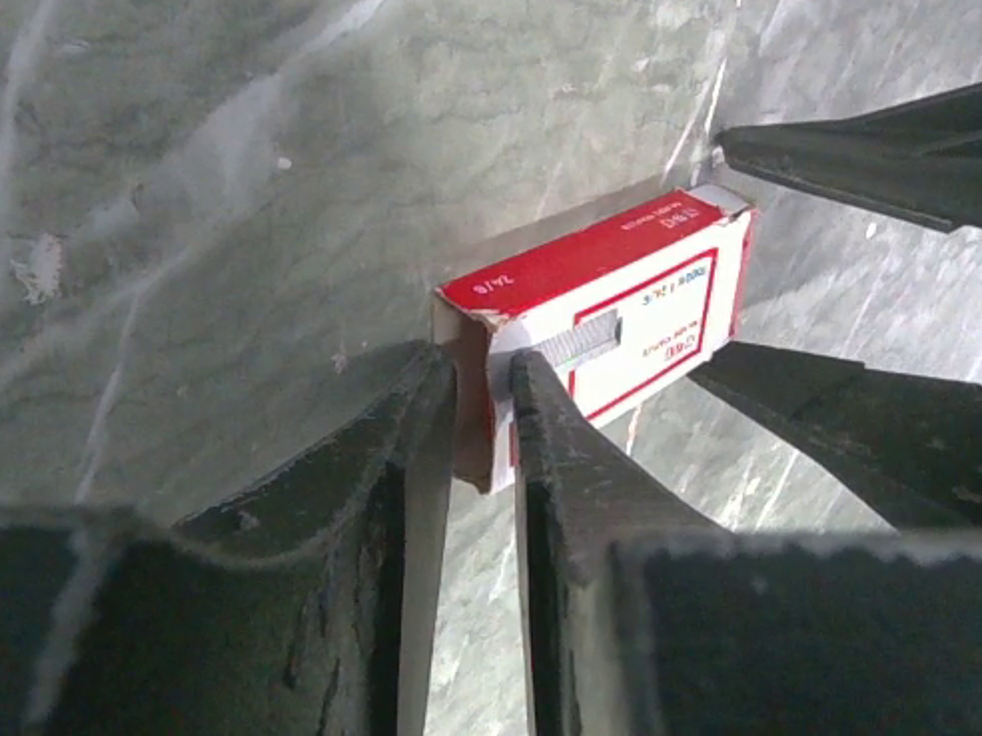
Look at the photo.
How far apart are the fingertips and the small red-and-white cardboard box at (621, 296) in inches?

1.2

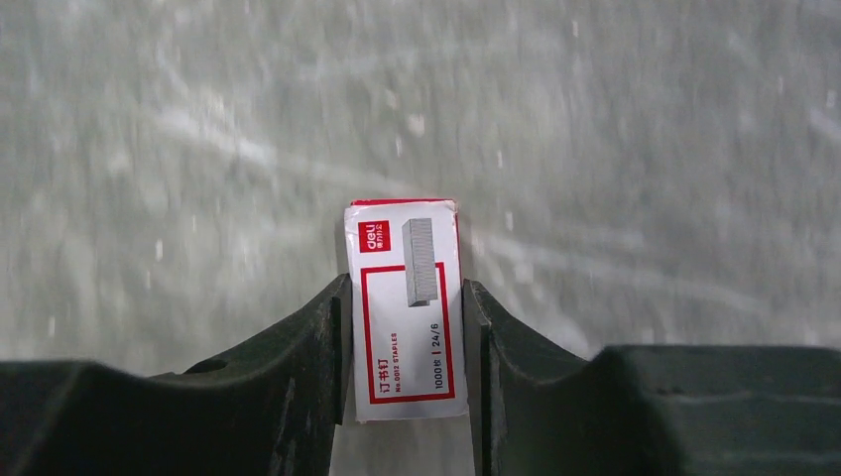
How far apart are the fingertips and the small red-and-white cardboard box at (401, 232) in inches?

0.9

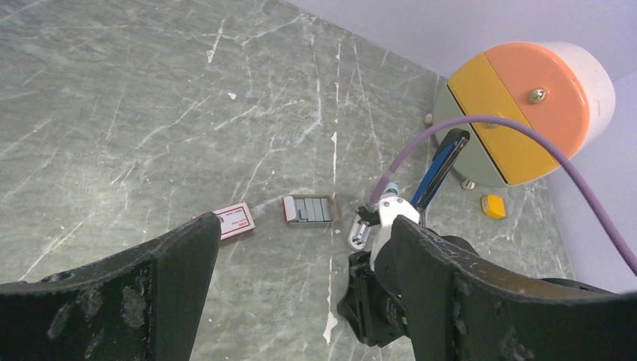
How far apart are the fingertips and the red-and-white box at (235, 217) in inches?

10.9

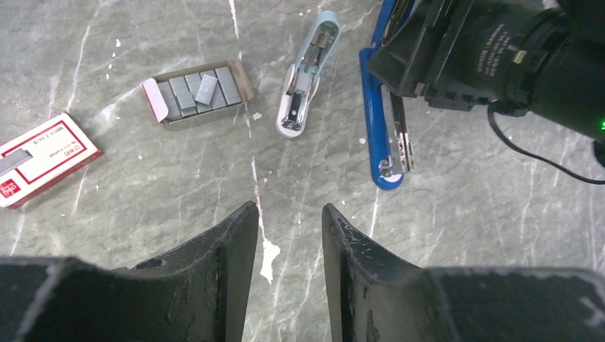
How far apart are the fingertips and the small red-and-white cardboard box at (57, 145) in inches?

7.4

